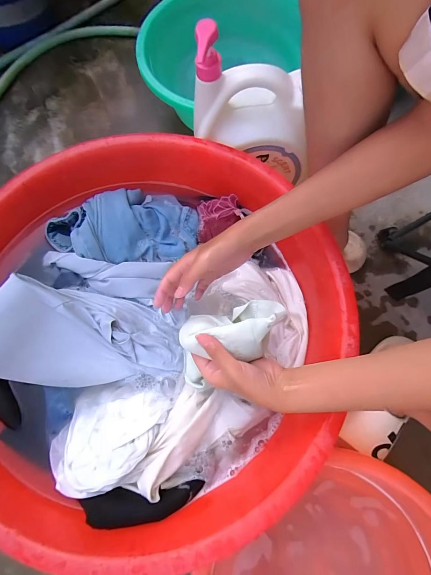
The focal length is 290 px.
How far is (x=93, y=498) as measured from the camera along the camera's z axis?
0.354 metres

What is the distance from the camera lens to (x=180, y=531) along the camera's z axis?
338 mm

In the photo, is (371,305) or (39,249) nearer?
(39,249)

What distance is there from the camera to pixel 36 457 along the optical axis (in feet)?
1.293

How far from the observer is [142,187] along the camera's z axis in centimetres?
53.3

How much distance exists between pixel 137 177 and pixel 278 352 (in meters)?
0.380

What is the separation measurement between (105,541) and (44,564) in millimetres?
62

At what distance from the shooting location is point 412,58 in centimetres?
23.6

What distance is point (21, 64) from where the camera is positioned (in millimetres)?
773

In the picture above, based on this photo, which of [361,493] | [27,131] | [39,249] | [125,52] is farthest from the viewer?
[125,52]

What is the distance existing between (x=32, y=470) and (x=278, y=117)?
0.616 metres

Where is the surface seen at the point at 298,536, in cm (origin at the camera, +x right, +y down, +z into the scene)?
(11.4, 34.4, 40.4)

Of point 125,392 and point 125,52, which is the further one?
point 125,52

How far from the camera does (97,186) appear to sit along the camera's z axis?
51.4cm

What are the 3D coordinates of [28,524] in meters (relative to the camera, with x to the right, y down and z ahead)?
(-0.213, 0.269, 0.333)

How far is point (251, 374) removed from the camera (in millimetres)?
314

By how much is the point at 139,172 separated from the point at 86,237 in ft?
0.500

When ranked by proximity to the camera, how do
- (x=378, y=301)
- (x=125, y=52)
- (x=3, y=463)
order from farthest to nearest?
1. (x=125, y=52)
2. (x=378, y=301)
3. (x=3, y=463)

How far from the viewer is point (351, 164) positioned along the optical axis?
311mm

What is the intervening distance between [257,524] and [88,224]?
45.6 cm

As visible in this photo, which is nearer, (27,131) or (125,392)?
(125,392)

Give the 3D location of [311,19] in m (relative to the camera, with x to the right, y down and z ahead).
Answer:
(0.086, -0.240, 0.262)

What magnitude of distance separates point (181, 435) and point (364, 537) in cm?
29.6
